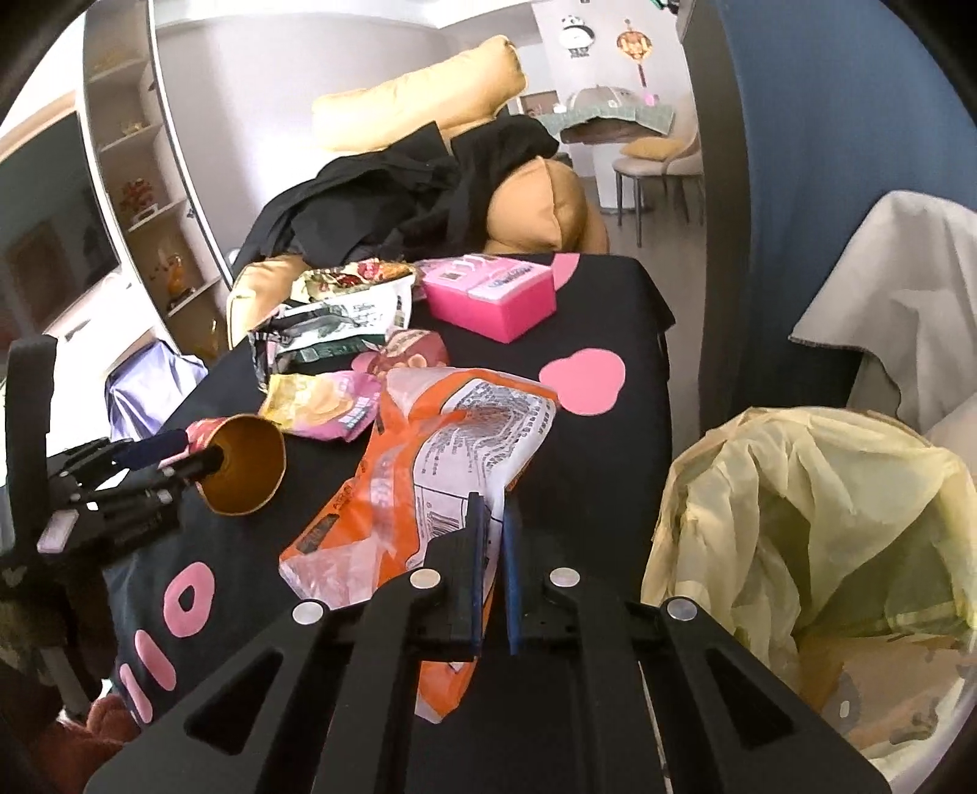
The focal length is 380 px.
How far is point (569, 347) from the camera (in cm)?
29.5
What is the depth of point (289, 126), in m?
1.705
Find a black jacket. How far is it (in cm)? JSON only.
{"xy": [408, 200], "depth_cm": 63.8}
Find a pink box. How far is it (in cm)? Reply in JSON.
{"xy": [490, 296], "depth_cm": 29.2}
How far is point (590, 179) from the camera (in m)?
2.973
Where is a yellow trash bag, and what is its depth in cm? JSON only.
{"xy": [771, 517], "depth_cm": 17.7}
